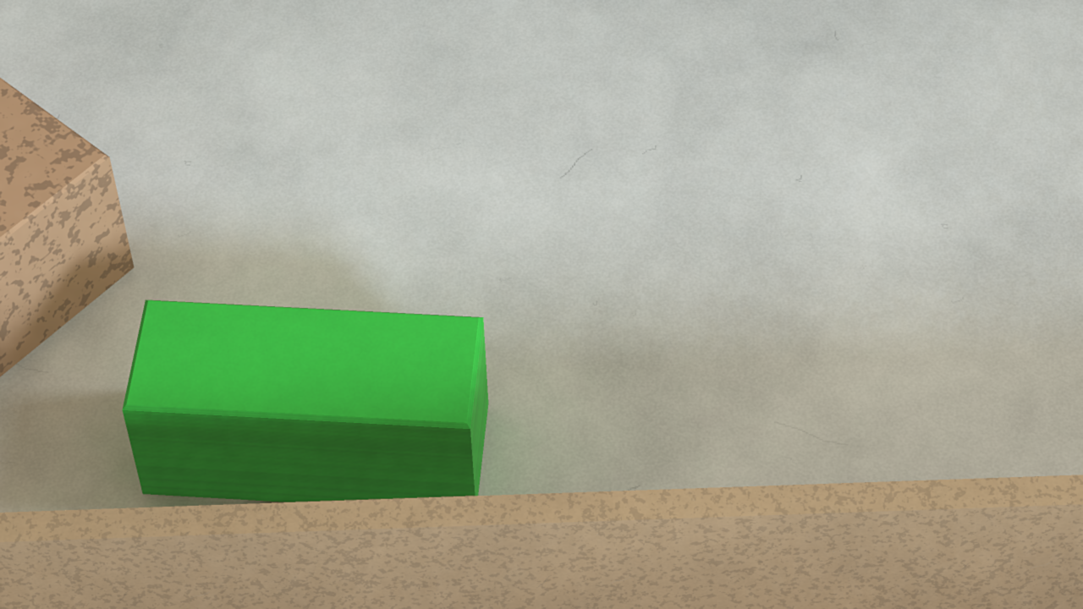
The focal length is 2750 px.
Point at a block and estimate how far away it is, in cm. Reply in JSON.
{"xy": [305, 403], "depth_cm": 65.5}
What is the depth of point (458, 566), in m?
0.602
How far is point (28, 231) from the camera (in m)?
0.683
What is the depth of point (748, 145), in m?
0.752
